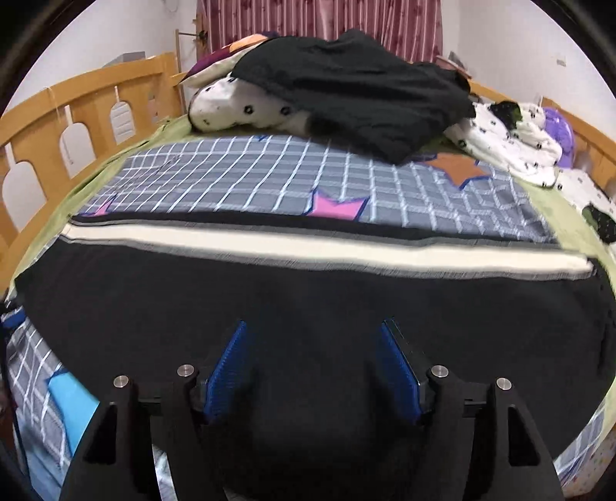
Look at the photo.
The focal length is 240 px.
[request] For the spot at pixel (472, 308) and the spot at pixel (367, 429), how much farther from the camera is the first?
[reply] 6.1cm.
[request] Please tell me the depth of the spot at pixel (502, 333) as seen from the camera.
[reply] 15.2cm.
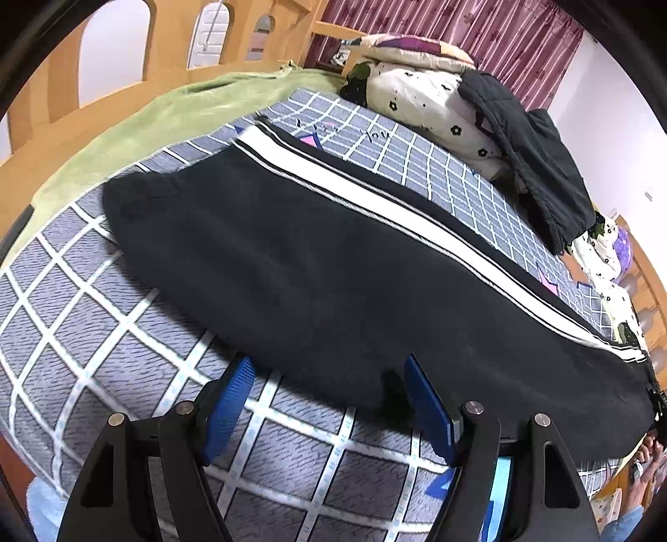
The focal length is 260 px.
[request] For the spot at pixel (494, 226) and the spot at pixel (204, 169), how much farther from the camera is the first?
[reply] 19.0cm.
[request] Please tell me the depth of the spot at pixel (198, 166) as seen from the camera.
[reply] 17.3cm.
